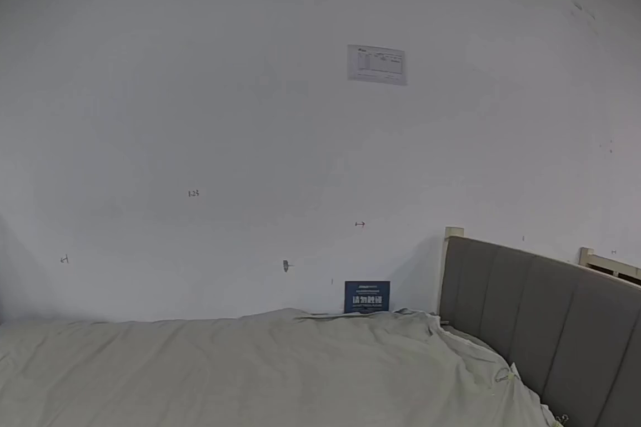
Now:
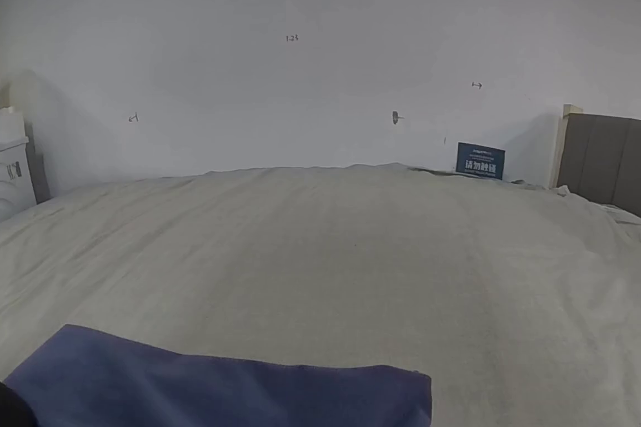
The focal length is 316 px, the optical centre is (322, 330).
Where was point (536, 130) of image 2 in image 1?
[421, 254]
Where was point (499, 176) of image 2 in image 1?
[385, 307]
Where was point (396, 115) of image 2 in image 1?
[286, 263]
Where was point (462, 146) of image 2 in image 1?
[348, 284]
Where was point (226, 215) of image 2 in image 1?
[126, 423]
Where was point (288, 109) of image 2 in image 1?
[192, 263]
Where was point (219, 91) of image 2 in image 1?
[134, 244]
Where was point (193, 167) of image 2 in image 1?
[117, 313]
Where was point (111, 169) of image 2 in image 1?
[48, 305]
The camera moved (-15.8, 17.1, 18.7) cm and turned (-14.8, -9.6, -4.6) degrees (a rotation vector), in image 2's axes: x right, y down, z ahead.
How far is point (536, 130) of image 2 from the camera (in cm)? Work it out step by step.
Same point in image 1: (421, 254)
Lens distortion: too large to triangulate
Depth by eye ≈ 79.6 cm
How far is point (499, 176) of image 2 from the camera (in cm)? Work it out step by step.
Same point in image 1: (385, 307)
Lens distortion: too large to triangulate
Depth by eye ≈ 92.5 cm
